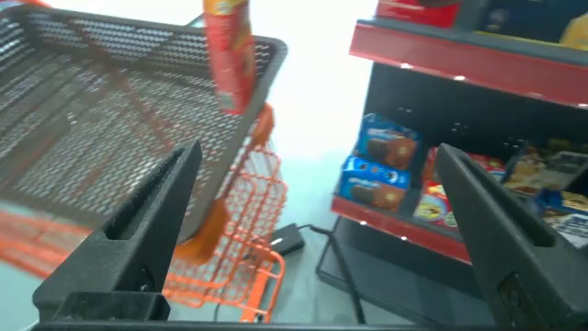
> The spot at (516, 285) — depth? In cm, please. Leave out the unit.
8.0
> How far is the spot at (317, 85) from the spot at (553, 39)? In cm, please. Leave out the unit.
140.3
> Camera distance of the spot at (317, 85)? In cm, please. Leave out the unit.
169.7
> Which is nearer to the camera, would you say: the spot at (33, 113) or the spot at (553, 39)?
spot at (553, 39)
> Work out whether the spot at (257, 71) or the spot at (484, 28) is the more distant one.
spot at (257, 71)
